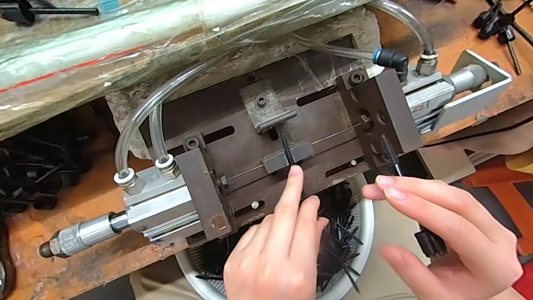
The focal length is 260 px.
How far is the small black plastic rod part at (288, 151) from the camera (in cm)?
24.5
